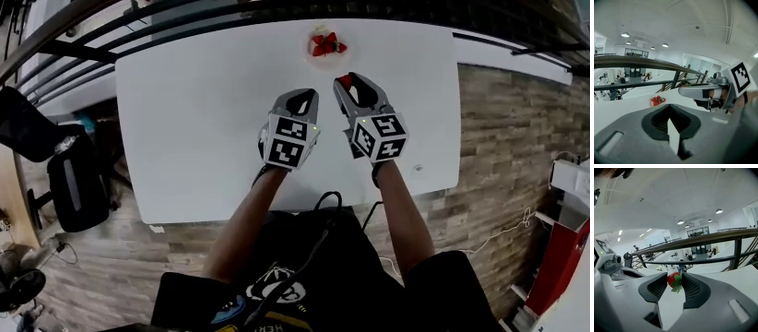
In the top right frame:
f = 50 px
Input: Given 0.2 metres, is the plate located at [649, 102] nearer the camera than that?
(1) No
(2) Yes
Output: (1) No
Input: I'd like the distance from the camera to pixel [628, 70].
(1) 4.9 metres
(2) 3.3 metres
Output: (1) 4.9 metres
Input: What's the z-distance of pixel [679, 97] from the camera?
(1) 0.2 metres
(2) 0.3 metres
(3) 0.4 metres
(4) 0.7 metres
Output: (3) 0.4 metres
